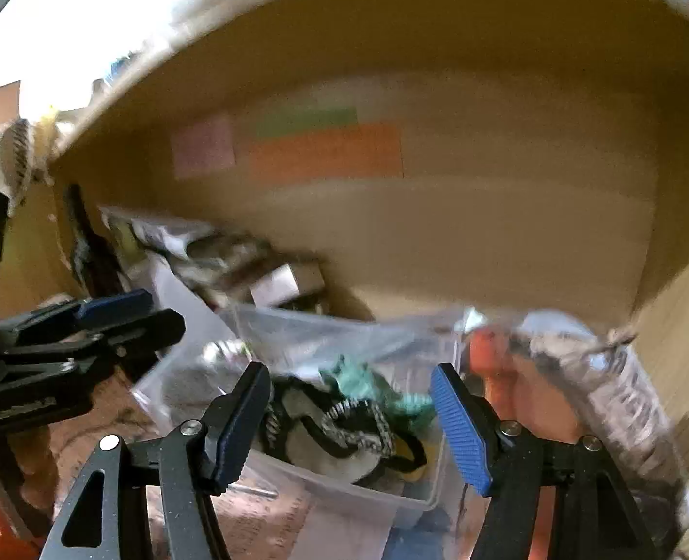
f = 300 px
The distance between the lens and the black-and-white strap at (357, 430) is 0.192 metres.
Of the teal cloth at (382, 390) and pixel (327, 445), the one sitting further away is the teal cloth at (382, 390).
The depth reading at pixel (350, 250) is 0.385 metres.
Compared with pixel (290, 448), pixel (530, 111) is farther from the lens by 0.050 metres.
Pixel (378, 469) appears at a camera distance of 0.173 metres.
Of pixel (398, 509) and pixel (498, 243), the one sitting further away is pixel (498, 243).
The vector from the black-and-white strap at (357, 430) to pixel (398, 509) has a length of 0.066 metres.
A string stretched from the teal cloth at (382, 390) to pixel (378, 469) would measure 0.066 metres.
